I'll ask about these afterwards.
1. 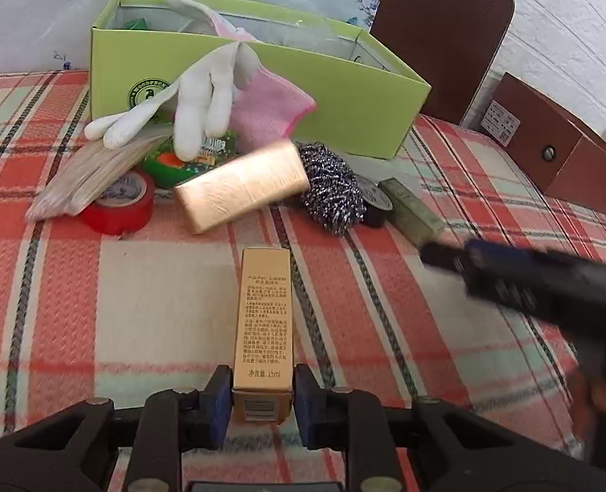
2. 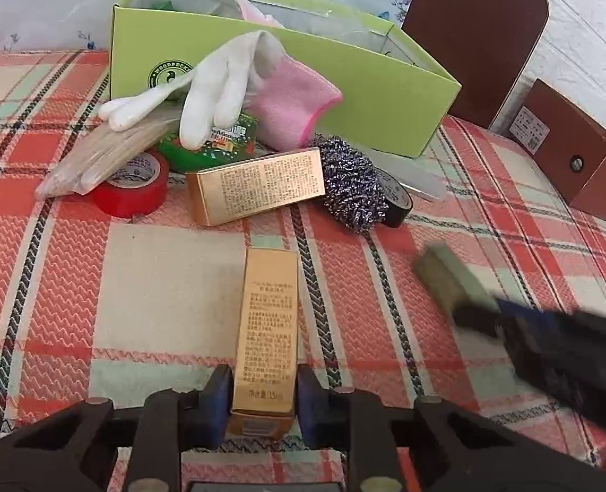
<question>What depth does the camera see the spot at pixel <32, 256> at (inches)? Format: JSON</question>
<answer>{"estimate_in": 6.7}</answer>
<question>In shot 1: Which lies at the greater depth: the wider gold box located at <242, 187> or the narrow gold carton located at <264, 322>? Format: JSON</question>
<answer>{"estimate": "wider gold box"}</answer>
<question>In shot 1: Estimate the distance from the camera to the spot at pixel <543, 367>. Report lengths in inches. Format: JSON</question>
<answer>{"estimate_in": 10.1}</answer>
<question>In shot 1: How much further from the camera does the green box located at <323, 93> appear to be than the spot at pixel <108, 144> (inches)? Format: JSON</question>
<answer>{"estimate_in": 3.6}</answer>
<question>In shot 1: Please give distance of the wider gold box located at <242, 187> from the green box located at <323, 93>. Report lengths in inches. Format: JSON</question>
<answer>{"estimate_in": 5.0}</answer>
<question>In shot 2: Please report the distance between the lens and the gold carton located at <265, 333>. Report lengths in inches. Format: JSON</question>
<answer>{"estimate_in": 5.5}</answer>
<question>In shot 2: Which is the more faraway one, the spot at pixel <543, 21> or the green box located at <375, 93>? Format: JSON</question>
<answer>{"estimate": "spot at pixel <543, 21>"}</answer>
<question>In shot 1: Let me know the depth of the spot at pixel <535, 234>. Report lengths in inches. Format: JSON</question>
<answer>{"estimate_in": 15.9}</answer>
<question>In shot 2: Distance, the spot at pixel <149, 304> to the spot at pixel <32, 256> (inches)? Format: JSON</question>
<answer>{"estimate_in": 2.8}</answer>
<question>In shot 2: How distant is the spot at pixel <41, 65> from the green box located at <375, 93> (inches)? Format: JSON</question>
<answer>{"estimate_in": 12.3}</answer>
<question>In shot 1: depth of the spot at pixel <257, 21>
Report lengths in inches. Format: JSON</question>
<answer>{"estimate_in": 14.8}</answer>
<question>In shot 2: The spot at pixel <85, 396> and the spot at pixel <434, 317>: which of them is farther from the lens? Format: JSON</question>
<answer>{"estimate": "spot at pixel <434, 317>"}</answer>
